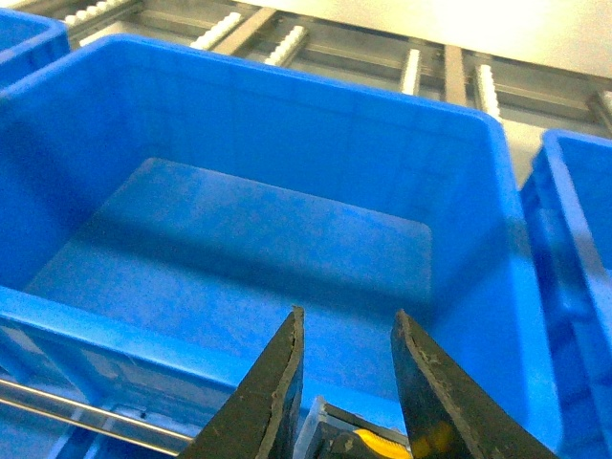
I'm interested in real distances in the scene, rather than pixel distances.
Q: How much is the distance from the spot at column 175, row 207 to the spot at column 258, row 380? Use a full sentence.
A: The spot at column 175, row 207 and the spot at column 258, row 380 are 0.43 m apart.
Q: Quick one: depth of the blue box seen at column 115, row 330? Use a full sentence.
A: In this image, the depth of the blue box seen at column 115, row 330 is roughly 0.19 m.
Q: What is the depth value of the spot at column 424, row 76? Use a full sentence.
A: The distance from the camera to the spot at column 424, row 76 is 0.86 m.
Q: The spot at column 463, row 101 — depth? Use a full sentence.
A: The spot at column 463, row 101 lies at roughly 0.72 m from the camera.
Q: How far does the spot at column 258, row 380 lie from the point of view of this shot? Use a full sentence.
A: Relative to the camera, the spot at column 258, row 380 sits at a depth of 0.07 m.
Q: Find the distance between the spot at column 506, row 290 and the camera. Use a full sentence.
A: The camera sees the spot at column 506, row 290 at a depth of 0.25 m.
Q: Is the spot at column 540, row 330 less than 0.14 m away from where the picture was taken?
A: no
